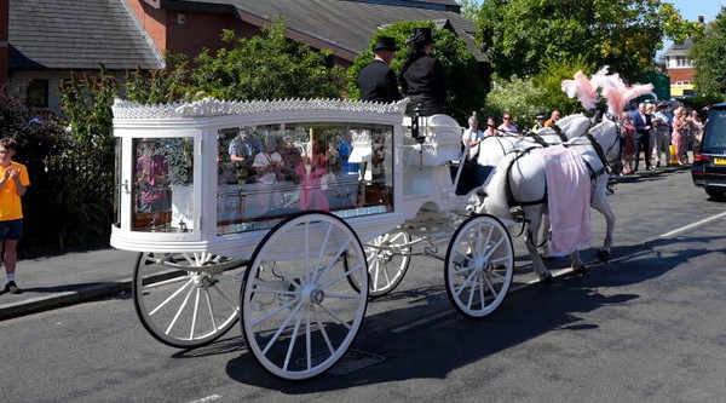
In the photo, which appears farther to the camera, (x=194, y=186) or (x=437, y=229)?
(x=437, y=229)

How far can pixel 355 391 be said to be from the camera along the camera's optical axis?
6.33 metres

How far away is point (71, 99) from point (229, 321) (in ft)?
25.1

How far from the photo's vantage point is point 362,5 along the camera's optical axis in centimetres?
3597

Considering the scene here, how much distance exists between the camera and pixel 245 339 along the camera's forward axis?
6105 millimetres

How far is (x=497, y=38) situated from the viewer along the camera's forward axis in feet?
112

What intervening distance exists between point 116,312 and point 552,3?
2552 centimetres

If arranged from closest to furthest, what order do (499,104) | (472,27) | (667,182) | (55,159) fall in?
(55,159) < (667,182) < (499,104) < (472,27)

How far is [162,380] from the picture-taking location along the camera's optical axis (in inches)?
262

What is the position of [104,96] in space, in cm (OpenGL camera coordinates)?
(-425, 173, -1363)

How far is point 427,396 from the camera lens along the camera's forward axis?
20.5 ft

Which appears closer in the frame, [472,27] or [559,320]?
[559,320]

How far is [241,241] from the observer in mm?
6465

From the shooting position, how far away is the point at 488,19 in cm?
3503

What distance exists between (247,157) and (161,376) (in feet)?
6.31

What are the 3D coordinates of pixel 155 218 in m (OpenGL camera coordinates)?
(-1.64, -0.13, -6.56)

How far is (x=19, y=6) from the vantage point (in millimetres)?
26141

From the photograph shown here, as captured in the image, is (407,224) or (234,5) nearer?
(407,224)

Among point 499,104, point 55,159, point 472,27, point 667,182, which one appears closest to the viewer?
point 55,159

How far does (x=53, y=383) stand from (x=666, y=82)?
3600 centimetres

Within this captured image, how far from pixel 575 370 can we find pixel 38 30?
75.3ft

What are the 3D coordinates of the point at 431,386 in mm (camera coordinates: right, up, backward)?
(533, -1442, -6449)

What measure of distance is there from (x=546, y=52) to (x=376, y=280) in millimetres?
23828
